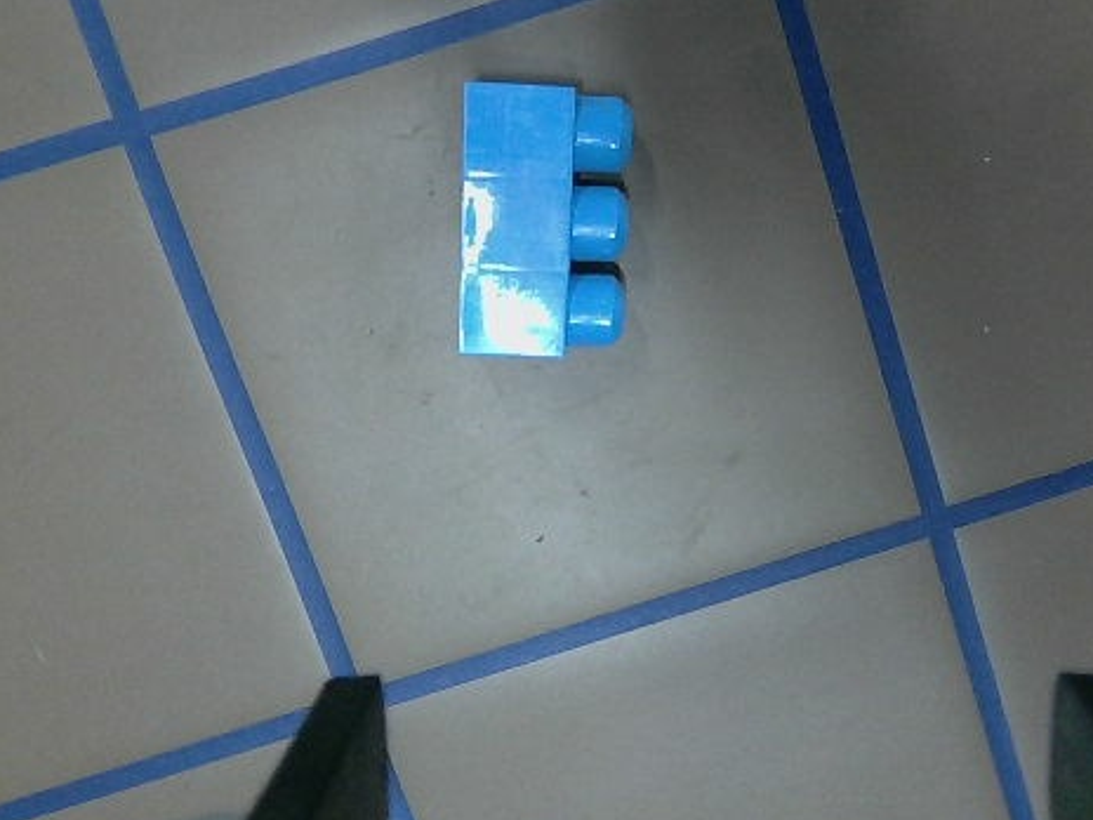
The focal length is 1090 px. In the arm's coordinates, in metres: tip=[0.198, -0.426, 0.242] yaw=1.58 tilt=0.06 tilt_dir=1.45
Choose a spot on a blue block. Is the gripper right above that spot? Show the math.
Blue block: at (535, 135)
Where the gripper would land: (641, 374)
Offset right in the picture ≈ -0.035 m
Offset up in the picture ≈ 0.089 m
Picture right, in the arm's axes = (cos(yaw), sin(yaw)) = (cos(1.58), sin(1.58)) = (-0.009, 1.000)
Picture up, in the arm's axes = (-sin(yaw), cos(yaw)) = (-1.000, -0.009)
Move = offset right × picture right + offset up × picture up = -0.035 × (-0.009, 1.000) + 0.089 × (-1.000, -0.009) = (-0.089, -0.036) m
New position = tip + move = (0.198, -0.426) + (-0.089, -0.036) = (0.109, -0.462) m
Length of the move = √((-0.089)² + (-0.036)²) = 0.096 m
Lined up (within 0.02 m)? 0.096 ≥ 0.02, so no
